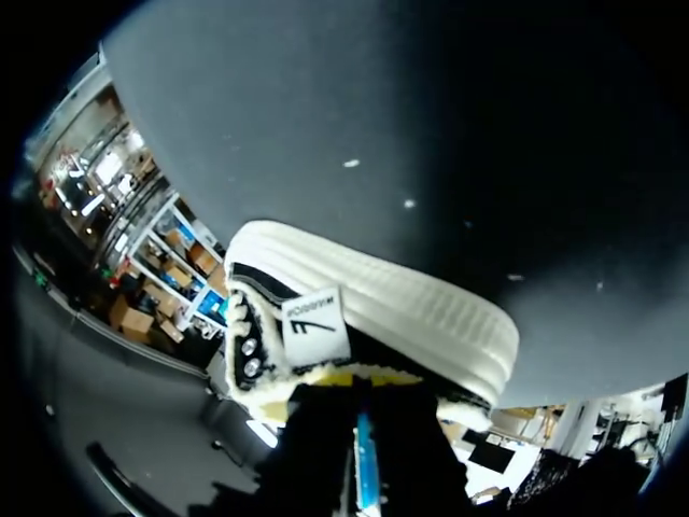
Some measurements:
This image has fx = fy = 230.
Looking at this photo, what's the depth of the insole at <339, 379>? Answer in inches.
roughly 3 inches
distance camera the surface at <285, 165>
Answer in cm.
roughly 9 centimetres
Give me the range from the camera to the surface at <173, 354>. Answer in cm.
roughly 286 centimetres
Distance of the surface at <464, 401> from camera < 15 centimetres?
yes
